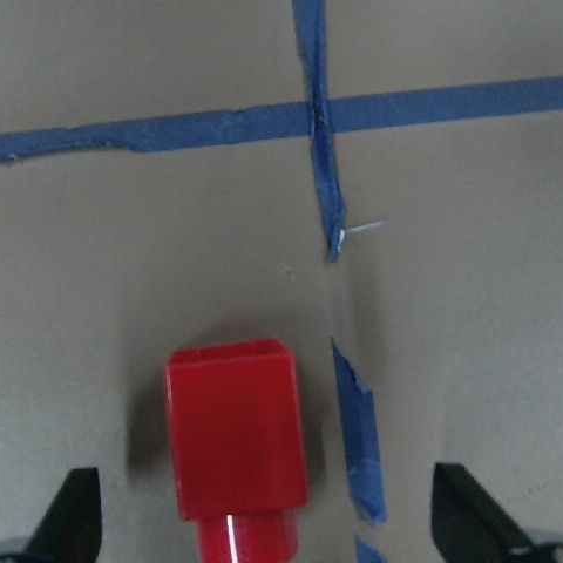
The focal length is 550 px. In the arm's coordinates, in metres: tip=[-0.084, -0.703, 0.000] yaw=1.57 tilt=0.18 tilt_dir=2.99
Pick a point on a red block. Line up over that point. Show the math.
Red block: at (233, 434)
Spot straight below the gripper: (263, 477)
Error right in the picture ≈ -0.010 m
Error up in the picture ≈ 0.019 m
Picture right, in the arm's axes = (cos(yaw), sin(yaw)) = (cos(1.57), sin(1.57)) = (0.001, 1.000)
Picture up, in the arm's axes = (-sin(yaw), cos(yaw)) = (-1.000, 0.001)
Move = error right · picture right + error up · picture up = -0.010 · (0.001, 1.000) + 0.019 · (-1.000, 0.001) = (-0.019, -0.010) m
Target = tip + move = (-0.084, -0.703) + (-0.019, -0.010) = (-0.103, -0.713) m
Distance to move = √((-0.019)² + (-0.010)²) = 0.021 m
Lined up before moving (within 0.02 m)? 0.021 ≥ 0.02, so no
